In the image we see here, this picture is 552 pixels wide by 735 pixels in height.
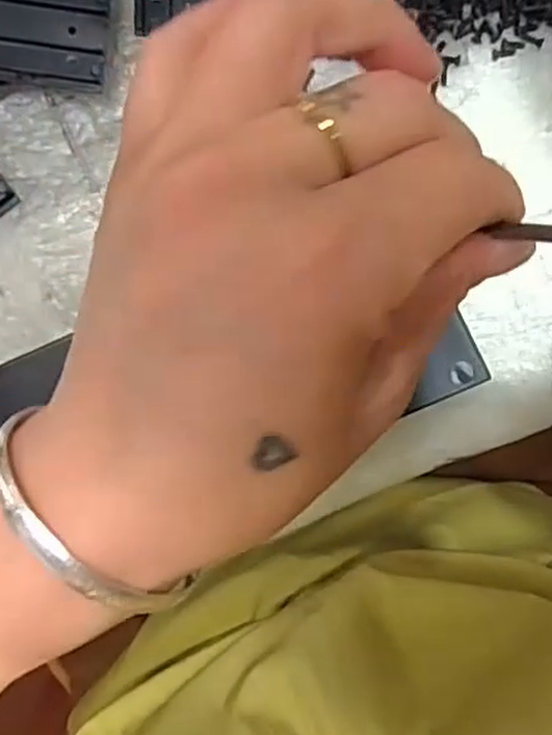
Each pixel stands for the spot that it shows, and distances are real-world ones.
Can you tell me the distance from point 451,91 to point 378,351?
154 mm

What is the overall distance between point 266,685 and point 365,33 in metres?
0.192

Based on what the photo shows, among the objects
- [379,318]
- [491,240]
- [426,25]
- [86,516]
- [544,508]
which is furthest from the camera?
[544,508]

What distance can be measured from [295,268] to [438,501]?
0.264 meters

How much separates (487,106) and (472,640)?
0.601ft

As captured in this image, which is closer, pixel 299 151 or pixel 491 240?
pixel 299 151

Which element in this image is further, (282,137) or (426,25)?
(426,25)

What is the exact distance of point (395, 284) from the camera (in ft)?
0.392

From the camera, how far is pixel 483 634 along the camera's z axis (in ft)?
0.768

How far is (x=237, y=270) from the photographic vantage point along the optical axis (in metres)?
0.117

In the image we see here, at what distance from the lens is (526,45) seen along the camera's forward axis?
10.03 inches

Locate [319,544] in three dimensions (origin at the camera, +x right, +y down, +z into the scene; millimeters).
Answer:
(20, 83, 334)

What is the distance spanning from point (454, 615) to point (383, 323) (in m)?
0.157

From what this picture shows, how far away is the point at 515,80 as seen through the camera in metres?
0.257

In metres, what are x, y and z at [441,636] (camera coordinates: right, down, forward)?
(0.054, 0.088, 0.233)

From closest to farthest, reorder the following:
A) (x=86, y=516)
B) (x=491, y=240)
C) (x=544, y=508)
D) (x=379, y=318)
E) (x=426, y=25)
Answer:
(x=379, y=318)
(x=86, y=516)
(x=491, y=240)
(x=426, y=25)
(x=544, y=508)

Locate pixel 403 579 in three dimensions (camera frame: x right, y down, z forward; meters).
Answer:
(0.045, 0.076, 0.254)

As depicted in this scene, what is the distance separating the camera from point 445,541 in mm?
324

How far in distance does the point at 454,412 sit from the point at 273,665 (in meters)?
0.110

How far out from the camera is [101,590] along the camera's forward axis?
5.76 inches

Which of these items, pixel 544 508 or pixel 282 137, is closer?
pixel 282 137

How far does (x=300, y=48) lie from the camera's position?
137 mm

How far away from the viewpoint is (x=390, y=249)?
117 millimetres
